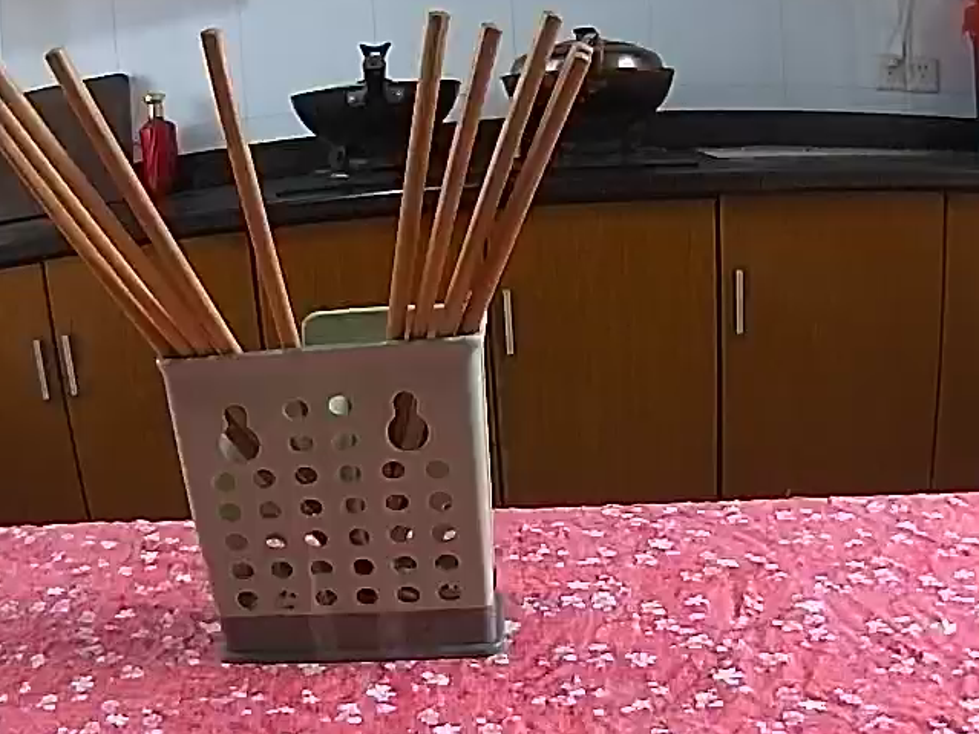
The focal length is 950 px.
If the hand sits mid-frame, which side of it, left or right, has more room to spare because of the perforated beige utensil holder @ column 333, row 468?

right

Which way should a virtual pan shift the view, right or left, so that the perforated beige utensil holder @ column 333, row 468 drifts toward the edge?

right

